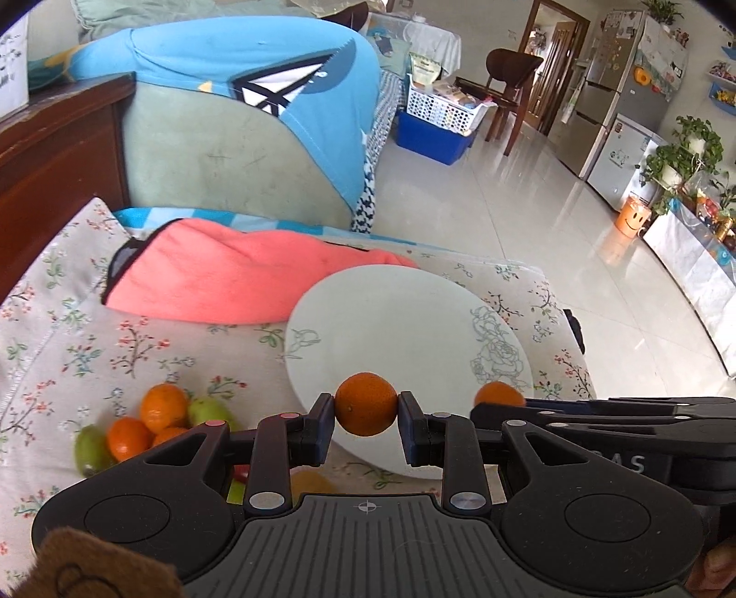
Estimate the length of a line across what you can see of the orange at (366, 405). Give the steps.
Real size ≈ 2.7 cm
Endpoints: (366, 372), (366, 436)
Size in pixels = 436 - 372 = 64 px
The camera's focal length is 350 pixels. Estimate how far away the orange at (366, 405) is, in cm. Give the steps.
Distance = focal length · real size / size in pixels = 350 · 2.7 / 64 = 14.8 cm
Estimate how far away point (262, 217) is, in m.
0.399
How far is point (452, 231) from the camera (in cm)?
114.5
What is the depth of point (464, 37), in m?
3.019
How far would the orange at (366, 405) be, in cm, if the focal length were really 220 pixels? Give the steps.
Distance = focal length · real size / size in pixels = 220 · 2.7 / 64 = 9.3 cm
